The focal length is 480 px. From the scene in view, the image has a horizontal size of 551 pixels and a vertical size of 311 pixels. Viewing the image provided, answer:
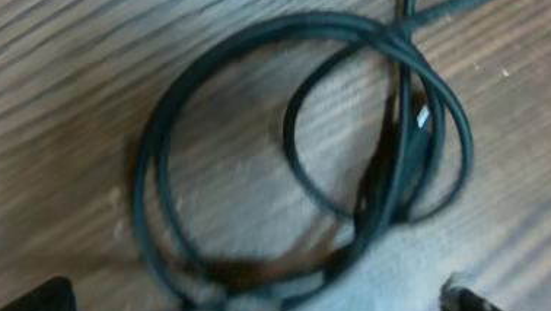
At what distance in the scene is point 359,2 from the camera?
0.465 feet

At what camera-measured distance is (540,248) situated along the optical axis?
0.17m

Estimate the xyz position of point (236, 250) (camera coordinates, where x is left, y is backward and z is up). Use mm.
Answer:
(12, -153, -30)

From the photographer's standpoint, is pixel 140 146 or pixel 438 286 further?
pixel 438 286

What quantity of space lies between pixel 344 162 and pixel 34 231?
0.322 ft

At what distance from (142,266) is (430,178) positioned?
9.6 cm

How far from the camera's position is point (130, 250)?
14.8 cm

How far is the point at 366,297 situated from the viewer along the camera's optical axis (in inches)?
6.39

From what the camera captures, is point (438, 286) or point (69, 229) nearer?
point (69, 229)

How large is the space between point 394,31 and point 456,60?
2.4 centimetres

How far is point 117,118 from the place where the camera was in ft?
0.46

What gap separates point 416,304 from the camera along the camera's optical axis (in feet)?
0.54

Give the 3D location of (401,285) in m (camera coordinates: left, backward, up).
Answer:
(-0.043, -0.163, -0.044)

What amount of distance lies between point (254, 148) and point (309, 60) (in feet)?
0.10

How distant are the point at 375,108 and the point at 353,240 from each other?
0.04 metres

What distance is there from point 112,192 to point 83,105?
0.03 metres

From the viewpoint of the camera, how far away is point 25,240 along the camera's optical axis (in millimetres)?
143

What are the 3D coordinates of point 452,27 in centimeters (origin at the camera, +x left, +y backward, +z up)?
(-5.5, -14.7, 4.0)

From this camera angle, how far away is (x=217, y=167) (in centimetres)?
14.6

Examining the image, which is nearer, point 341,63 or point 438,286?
point 341,63

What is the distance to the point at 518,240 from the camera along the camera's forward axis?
0.543 feet
